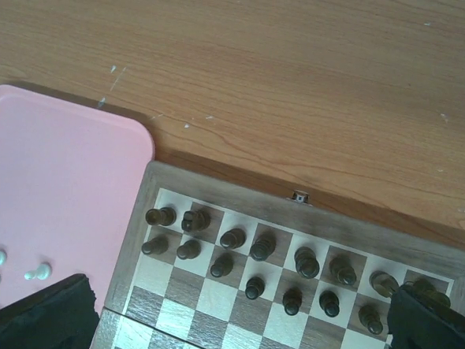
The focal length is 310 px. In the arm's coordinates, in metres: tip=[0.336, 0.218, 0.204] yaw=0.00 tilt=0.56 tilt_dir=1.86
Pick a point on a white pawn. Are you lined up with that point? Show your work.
White pawn: at (43, 272)
Going straight down, the gripper lands at: (281, 245)
Offset right in the image ~ -0.247 m
Offset up in the image ~ -0.036 m
Image right, in the arm's axes = (cos(yaw), sin(yaw)) = (cos(0.00), sin(0.00)) = (1.000, 0.000)
Image up, in the arm's axes = (-sin(yaw), cos(yaw)) = (0.000, 1.000)
Move = offset right * image right + offset up * image up = -0.247 * (1.000, 0.000) + (-0.036) * (0.000, 1.000) = (-0.247, -0.036) m
Target = tip + move = (0.336, 0.218) + (-0.247, -0.036) = (0.089, 0.182) m
Length of the move = sqrt((-0.247)**2 + (-0.036)**2) = 0.250 m
Lined up (within 0.02 m)? 0.250 >= 0.02, so no
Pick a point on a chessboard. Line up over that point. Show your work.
Chessboard: at (176, 321)
Going straight down, the gripper lands at: (281, 245)
Offset right in the image ~ -0.092 m
Offset up in the image ~ -0.069 m
Image right, in the arm's axes = (cos(yaw), sin(yaw)) = (cos(0.00), sin(0.00)) = (1.000, 0.000)
Image up, in the arm's axes = (-sin(yaw), cos(yaw)) = (0.000, 1.000)
Move = offset right * image right + offset up * image up = -0.092 * (1.000, 0.000) + (-0.069) * (0.000, 1.000) = (-0.092, -0.069) m
Target = tip + move = (0.336, 0.218) + (-0.092, -0.069) = (0.244, 0.149) m
Length of the move = sqrt((-0.092)**2 + (-0.069)**2) = 0.115 m
Lined up to begin with (within 0.02 m)? 0.115 >= 0.02, so no
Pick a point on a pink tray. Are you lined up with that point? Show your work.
Pink tray: at (68, 161)
Going straight down, the gripper lands at: (281, 245)
Offset right in the image ~ -0.226 m
Offset up in the image ~ 0.080 m
Image right, in the arm's axes = (cos(yaw), sin(yaw)) = (cos(0.00), sin(0.00)) = (1.000, 0.000)
Image up, in the arm's axes = (-sin(yaw), cos(yaw)) = (0.000, 1.000)
Move = offset right * image right + offset up * image up = -0.226 * (1.000, 0.000) + 0.080 * (0.000, 1.000) = (-0.226, 0.080) m
Target = tip + move = (0.336, 0.218) + (-0.226, 0.080) = (0.110, 0.298) m
Length of the move = sqrt((-0.226)**2 + 0.080**2) = 0.240 m
Lined up (within 0.02 m)? 0.240 >= 0.02, so no
